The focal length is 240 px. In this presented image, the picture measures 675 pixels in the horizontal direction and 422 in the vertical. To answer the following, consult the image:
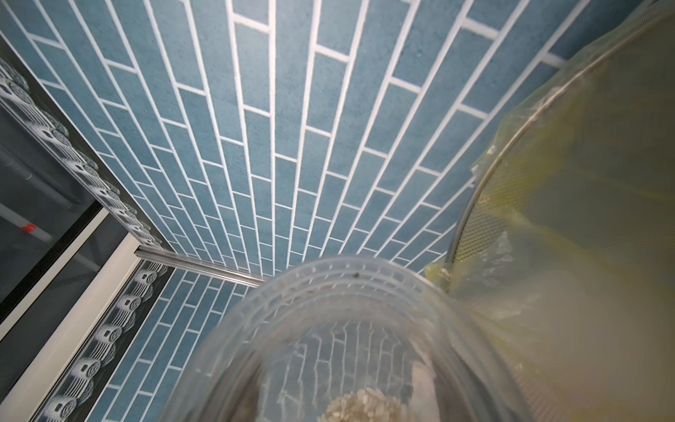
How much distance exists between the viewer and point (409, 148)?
1.025 ft

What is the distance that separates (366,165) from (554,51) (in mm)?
214

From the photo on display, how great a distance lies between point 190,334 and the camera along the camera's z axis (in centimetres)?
69.8

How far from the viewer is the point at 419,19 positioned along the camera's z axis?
8.27 inches

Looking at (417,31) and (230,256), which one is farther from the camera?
(230,256)

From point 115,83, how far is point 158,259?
1.990 ft

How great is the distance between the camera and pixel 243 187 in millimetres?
442

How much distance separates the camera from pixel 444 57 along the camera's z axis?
228 millimetres

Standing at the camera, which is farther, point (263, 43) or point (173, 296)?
point (173, 296)

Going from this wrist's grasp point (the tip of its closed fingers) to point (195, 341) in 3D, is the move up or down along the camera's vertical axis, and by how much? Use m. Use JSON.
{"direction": "down", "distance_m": 0.283}

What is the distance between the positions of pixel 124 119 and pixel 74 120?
9.8 cm

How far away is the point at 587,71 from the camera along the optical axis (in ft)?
0.451

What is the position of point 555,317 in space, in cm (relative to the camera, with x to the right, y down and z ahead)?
(15.1, 6.4, 16.6)

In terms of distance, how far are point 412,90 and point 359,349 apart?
10.03 inches

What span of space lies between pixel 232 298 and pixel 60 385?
0.413m

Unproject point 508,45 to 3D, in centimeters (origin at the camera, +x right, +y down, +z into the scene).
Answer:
(15.0, -14.6, 21.3)

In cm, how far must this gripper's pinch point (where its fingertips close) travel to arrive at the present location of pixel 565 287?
17.0

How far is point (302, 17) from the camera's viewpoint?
0.224 meters

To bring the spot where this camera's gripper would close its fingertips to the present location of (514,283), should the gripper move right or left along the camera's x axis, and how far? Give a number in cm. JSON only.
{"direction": "right", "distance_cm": 12.5}

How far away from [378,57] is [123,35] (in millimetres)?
286

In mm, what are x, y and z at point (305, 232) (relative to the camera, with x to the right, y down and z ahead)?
(-78, 29, 526)

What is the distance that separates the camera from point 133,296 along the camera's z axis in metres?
0.713

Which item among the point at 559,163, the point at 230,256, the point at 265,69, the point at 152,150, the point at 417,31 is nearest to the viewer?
the point at 559,163

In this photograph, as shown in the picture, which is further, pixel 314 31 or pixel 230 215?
pixel 230 215

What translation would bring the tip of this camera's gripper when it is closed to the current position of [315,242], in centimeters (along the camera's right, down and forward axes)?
(-5.9, 0.0, 45.6)

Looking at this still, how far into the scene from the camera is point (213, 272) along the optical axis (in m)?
0.783

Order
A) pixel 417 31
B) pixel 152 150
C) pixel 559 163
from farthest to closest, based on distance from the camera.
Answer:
pixel 152 150, pixel 417 31, pixel 559 163
